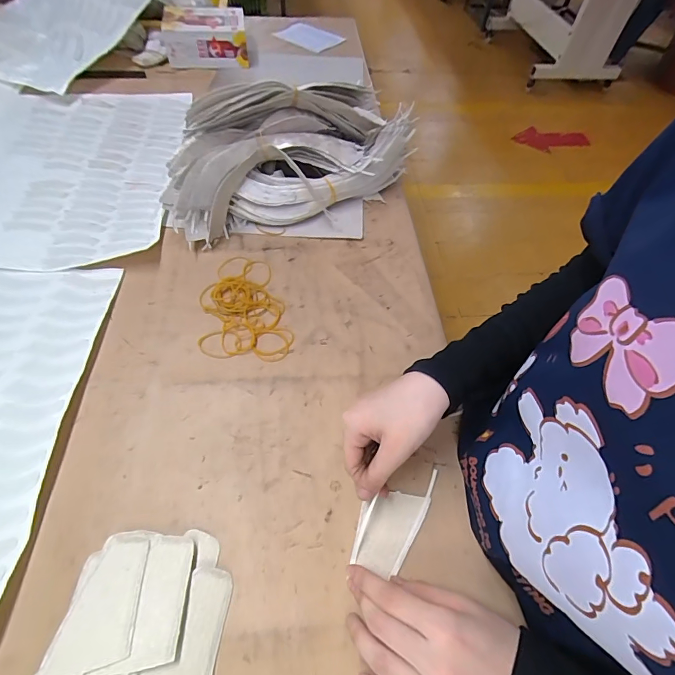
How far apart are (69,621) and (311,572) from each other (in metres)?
0.174

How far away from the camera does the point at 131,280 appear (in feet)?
1.571

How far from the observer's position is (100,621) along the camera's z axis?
0.915ft

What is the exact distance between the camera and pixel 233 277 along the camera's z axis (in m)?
0.489

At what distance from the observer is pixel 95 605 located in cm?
28.5

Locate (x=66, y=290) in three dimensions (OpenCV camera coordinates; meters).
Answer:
(-0.320, -0.055, 0.463)

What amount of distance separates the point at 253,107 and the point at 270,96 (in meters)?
0.026

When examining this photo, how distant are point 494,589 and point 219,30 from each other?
3.228 feet

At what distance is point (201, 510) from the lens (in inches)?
13.50

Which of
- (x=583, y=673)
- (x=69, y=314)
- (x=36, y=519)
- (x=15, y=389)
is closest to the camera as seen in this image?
(x=583, y=673)

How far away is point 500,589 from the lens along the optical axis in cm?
32.0

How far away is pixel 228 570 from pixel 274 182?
1.501 ft

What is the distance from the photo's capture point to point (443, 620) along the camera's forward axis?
0.263 m

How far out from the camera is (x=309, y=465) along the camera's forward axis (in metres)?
0.369

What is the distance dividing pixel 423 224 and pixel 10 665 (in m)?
1.726

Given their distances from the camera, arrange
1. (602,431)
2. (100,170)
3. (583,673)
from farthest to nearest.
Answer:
1. (100,170)
2. (583,673)
3. (602,431)

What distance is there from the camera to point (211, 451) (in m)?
0.373

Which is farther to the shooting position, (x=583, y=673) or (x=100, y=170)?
(x=100, y=170)

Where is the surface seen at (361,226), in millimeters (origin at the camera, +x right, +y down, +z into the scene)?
(33, -157, 553)

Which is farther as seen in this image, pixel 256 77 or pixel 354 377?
pixel 256 77

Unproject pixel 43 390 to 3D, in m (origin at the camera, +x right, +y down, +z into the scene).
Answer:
(-0.291, 0.052, 0.388)

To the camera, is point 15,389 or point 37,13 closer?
point 15,389

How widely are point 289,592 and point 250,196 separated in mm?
449
